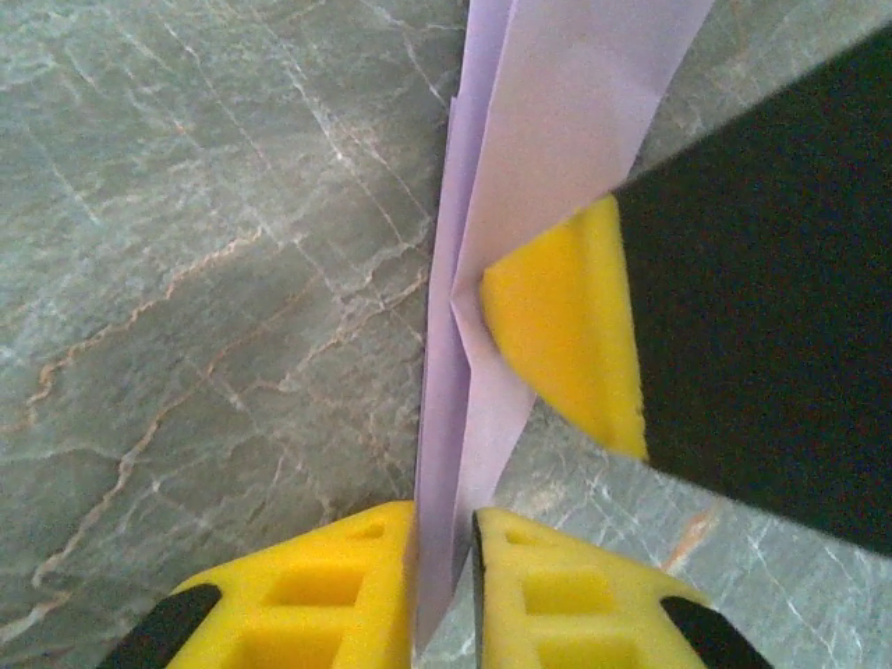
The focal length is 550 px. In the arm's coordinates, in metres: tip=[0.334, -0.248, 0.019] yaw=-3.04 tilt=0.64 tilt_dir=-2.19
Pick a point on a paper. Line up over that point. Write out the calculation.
Paper: pixel (565, 77)
Spot straight below the gripper: (437, 532)
Offset right in the image ≈ 0.028 m
Offset up in the image ≈ 0.085 m
Image right, in the arm's axes = (cos(yaw), sin(yaw)) = (cos(-3.04), sin(-3.04)) = (-0.995, -0.101)
Image up, in the arm's axes = (-sin(yaw), cos(yaw)) = (0.101, -0.995)
Move = offset right × image right + offset up × image up = 0.028 × (-0.995, -0.101) + 0.085 × (0.101, -0.995) = (-0.019, -0.087) m
Target = tip + move = (0.334, -0.248) + (-0.019, -0.087) = (0.315, -0.335) m
Distance to move = √((-0.019)² + (-0.087)²) = 0.089 m
Lined up before moving (within 0.02 m)? 0.089 ≥ 0.02, so no
